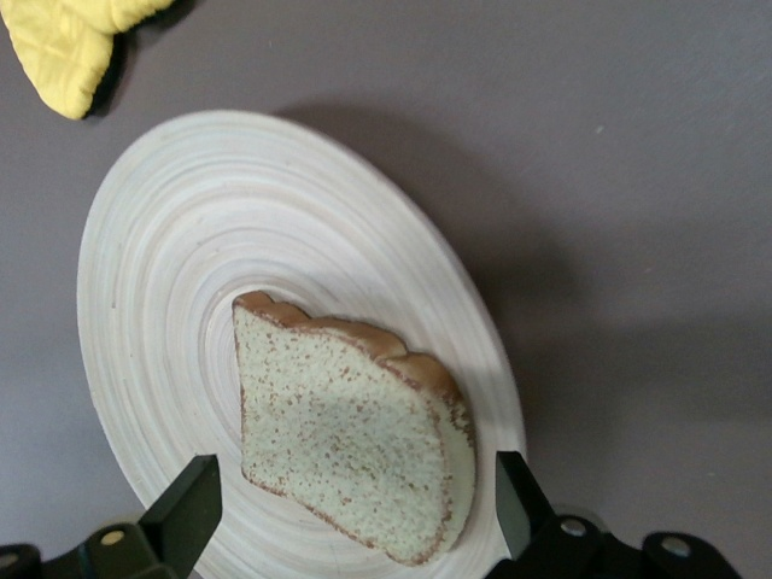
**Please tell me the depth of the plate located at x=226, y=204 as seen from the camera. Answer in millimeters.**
245 mm

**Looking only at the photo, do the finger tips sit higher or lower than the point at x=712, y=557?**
higher

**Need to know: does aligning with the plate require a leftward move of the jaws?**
yes

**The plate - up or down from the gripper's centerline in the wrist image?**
up

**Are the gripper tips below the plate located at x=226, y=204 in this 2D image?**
yes

